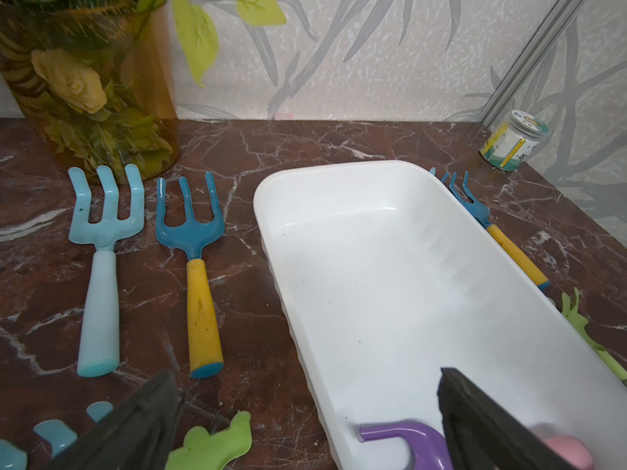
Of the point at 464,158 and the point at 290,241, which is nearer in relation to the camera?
the point at 290,241

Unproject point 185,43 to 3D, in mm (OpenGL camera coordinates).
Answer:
(-94, 132, -190)

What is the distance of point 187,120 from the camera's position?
0.416 metres

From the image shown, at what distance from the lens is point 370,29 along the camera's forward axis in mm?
469

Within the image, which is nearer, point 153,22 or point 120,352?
point 120,352

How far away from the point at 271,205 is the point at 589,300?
0.471 metres

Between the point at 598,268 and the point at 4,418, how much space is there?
0.734m

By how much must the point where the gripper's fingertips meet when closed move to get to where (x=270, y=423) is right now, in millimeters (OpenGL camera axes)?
(-32, -91, -115)

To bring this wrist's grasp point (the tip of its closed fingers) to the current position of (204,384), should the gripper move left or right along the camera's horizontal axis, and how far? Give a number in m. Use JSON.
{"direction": "left", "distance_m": 0.087}

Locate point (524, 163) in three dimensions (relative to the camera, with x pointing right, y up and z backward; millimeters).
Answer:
(487, 156, -621)

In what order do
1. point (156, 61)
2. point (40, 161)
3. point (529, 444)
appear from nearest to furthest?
point (529, 444) → point (156, 61) → point (40, 161)

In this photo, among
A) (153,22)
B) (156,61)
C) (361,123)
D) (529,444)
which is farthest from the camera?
(361,123)

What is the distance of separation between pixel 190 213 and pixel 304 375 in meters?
0.206

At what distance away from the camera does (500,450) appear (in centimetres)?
6.5

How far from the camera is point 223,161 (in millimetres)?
379

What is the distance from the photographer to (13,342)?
199 millimetres

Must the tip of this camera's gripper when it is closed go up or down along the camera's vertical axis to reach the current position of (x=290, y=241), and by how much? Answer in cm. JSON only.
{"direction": "up", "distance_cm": 4.3}

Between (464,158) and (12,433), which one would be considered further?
(464,158)

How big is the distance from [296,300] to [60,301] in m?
0.209

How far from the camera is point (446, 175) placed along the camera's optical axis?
50.3 centimetres

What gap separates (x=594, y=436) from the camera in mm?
236

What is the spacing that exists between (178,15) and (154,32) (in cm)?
9.7

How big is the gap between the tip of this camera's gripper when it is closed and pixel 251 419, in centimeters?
15.1

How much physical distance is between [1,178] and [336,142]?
0.445m

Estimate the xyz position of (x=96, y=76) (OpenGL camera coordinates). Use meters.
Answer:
(-0.207, 0.141, -0.244)

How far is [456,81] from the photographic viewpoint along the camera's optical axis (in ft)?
2.066

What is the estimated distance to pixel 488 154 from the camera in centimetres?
57.4
